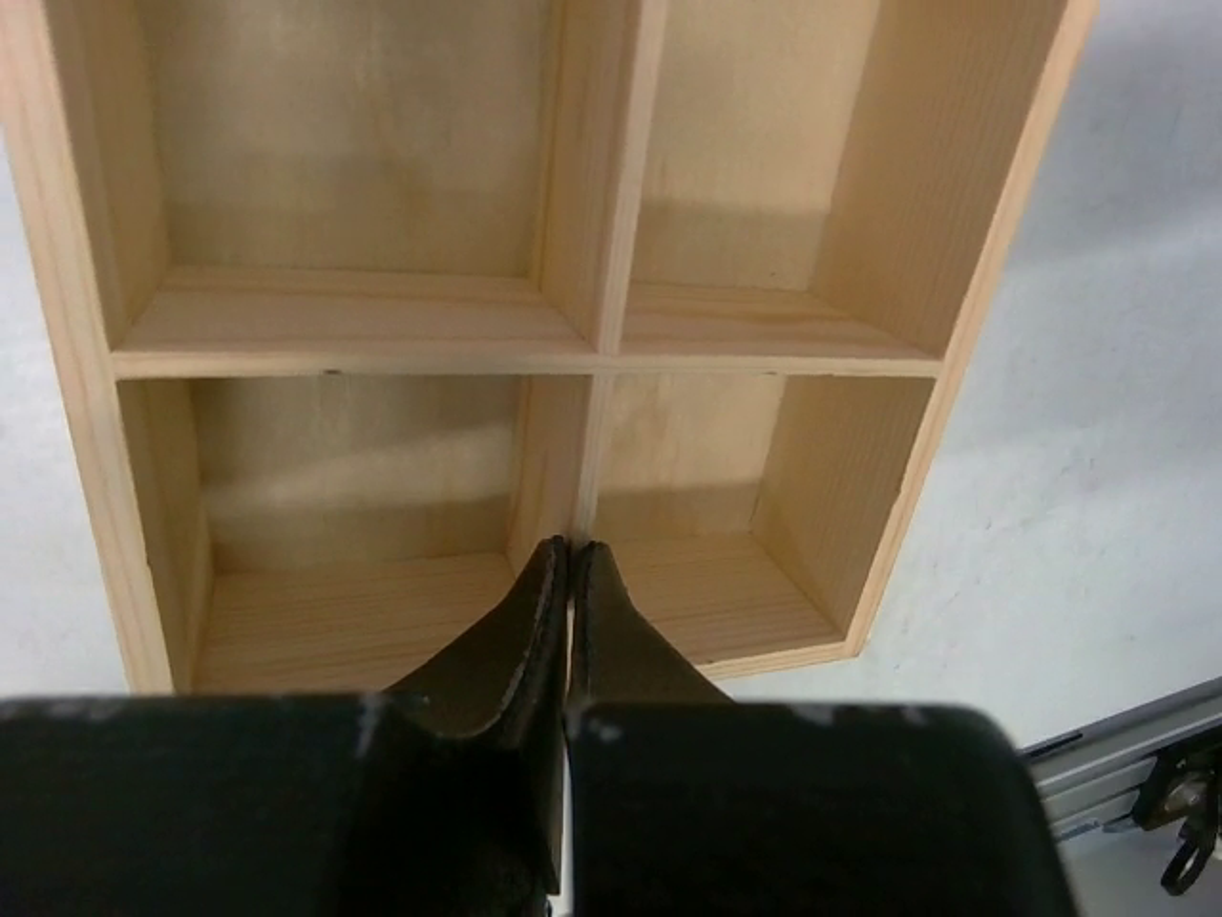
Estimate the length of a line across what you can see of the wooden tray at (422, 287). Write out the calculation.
Actual size ≈ 16.0 cm
Edge pixels: (54, 345), (970, 345)
Size in pixels = 970 − 54 = 916 px
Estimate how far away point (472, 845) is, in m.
0.05
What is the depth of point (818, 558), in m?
0.19
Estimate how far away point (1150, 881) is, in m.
0.51
